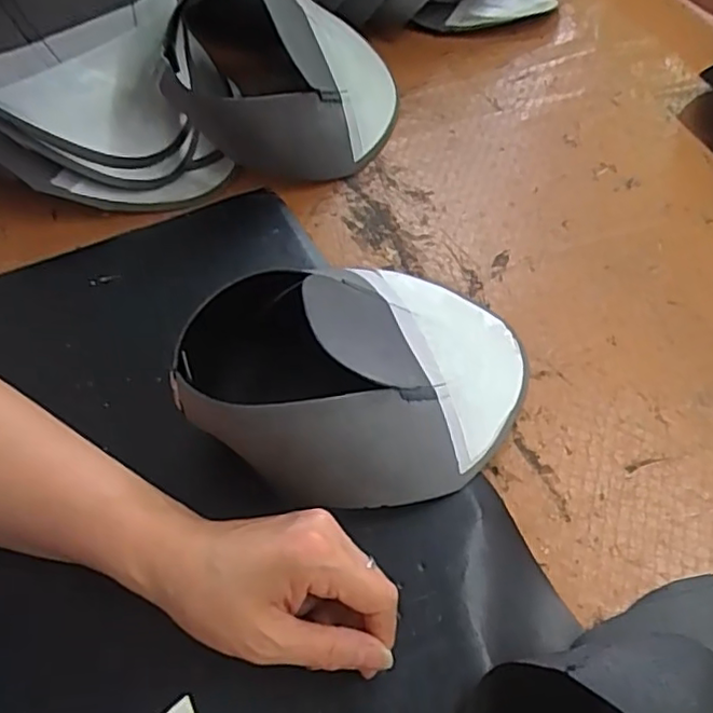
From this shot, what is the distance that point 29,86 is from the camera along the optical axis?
19.56 inches

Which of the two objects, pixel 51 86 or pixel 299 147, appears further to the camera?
pixel 299 147

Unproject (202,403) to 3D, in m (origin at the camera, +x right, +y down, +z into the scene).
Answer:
(-0.081, 0.026, 0.360)

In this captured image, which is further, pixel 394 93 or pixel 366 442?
pixel 394 93

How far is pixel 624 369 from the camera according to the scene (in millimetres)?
479

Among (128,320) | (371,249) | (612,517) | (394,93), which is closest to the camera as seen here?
(612,517)

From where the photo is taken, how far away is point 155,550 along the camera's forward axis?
33.2cm

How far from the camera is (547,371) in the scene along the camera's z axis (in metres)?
0.48

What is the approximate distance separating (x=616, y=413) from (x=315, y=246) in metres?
0.26

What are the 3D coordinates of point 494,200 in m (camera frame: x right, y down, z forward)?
(0.122, -0.136, 0.574)

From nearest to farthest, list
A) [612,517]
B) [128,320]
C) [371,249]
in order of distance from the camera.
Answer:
[612,517] < [128,320] < [371,249]

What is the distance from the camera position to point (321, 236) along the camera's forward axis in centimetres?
54.5

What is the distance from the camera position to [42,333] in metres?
0.47

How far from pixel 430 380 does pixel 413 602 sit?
0.458ft

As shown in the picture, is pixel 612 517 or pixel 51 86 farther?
pixel 51 86

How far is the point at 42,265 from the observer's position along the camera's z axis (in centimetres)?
50.1

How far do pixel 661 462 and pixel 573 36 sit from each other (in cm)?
52.0

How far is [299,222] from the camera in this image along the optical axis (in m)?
0.54

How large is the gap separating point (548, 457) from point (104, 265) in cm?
34.8

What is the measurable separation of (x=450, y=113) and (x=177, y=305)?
0.34 metres

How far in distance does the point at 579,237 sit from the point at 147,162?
36.3 centimetres

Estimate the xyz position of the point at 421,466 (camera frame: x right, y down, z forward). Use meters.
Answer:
(0.039, 0.065, 0.386)

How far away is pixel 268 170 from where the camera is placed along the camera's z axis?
0.57 meters
